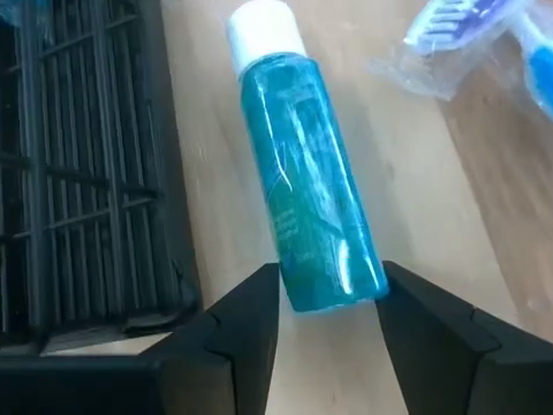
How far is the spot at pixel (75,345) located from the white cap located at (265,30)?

roughly 11.0 cm

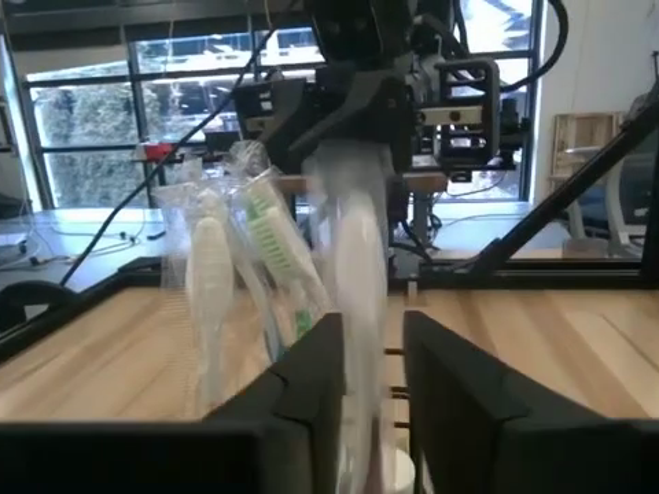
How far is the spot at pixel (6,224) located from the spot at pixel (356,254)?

roughly 516.9 cm

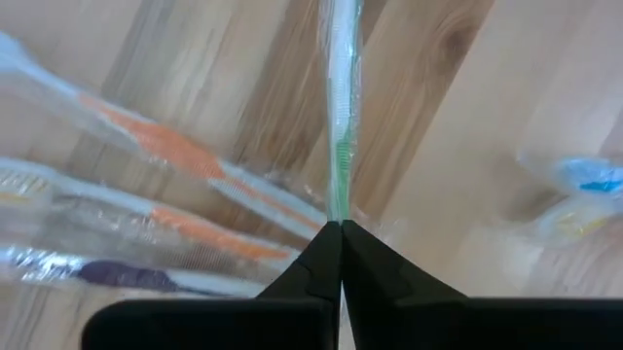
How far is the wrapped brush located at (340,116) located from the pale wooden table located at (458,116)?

roughly 5.5 cm

